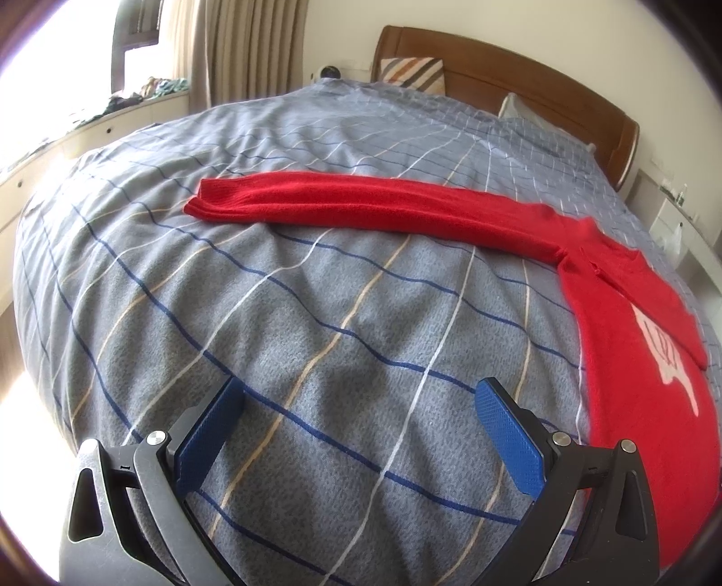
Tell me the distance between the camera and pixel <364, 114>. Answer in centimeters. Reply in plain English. The depth at pixel <364, 114> is 55.9 cm.
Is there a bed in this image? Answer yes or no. yes
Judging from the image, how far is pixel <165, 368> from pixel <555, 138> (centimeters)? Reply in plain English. Straight-line distance, pixel <165, 368> to pixel <555, 138>: 164.8 cm.
